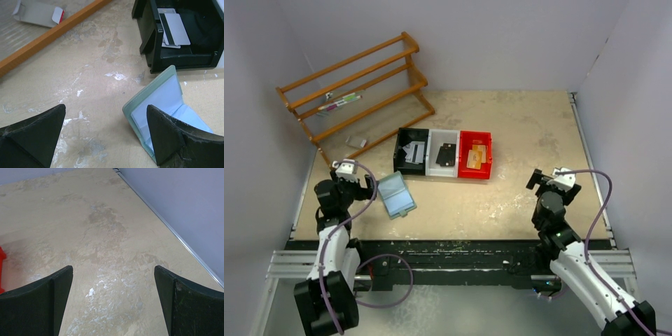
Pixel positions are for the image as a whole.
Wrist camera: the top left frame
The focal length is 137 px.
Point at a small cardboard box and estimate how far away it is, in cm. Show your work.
Position in the image: (38, 14)
Edge pixels: (15, 8), (61, 18)
Size in the image = √((61 − 15)² + (18 − 8)²) = 47 px
Actual size ≈ 8.3 cm
Depth = focal length × actual size ÷ size in the image = 137 × 8.3 ÷ 47 = 24.2 cm
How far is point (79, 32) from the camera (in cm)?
26.5
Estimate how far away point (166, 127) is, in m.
0.096
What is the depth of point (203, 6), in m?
0.242
